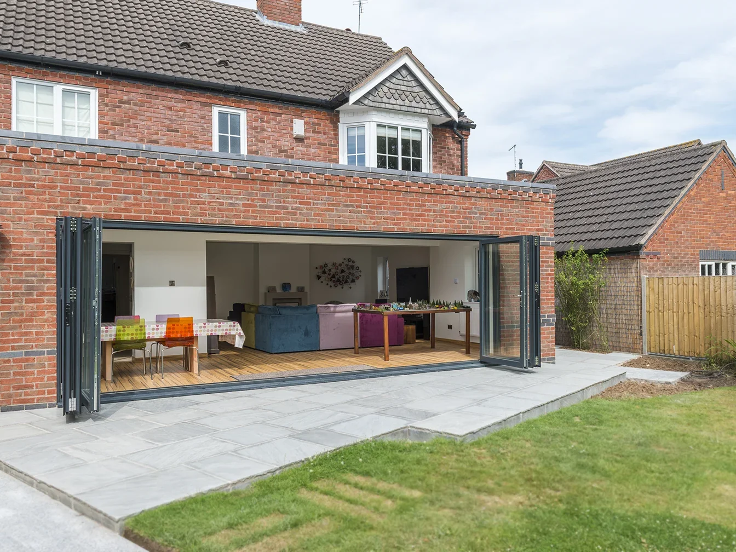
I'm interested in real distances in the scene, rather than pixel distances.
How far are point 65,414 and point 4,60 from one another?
22.2 feet

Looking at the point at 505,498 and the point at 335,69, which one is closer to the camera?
the point at 505,498

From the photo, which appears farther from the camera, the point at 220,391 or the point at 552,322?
the point at 552,322

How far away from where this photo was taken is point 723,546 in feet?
12.0

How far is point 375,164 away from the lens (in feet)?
41.8

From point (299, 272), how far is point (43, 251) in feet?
31.8

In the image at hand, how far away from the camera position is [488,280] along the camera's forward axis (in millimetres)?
10892

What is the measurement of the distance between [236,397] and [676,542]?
19.7 ft

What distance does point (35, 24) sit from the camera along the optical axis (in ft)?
37.0

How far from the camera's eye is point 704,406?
25.2 ft

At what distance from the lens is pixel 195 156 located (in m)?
8.53

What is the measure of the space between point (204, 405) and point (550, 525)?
510cm

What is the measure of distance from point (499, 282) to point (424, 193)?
210cm

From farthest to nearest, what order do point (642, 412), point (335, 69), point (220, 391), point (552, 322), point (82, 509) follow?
point (335, 69) > point (552, 322) > point (220, 391) > point (642, 412) > point (82, 509)

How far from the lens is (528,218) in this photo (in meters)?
11.4

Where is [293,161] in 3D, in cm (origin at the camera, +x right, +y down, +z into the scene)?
(-114, -176, 920)

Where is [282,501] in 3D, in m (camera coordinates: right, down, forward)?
(-0.63, 1.66, 4.43)

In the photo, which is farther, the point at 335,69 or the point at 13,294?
the point at 335,69

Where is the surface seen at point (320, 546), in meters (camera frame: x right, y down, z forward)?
(-0.29, 1.68, 3.73)

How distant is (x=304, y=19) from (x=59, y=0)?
6668mm

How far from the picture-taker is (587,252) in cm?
1372

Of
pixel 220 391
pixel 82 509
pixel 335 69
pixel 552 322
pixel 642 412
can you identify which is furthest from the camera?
pixel 335 69

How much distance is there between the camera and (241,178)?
8.84m
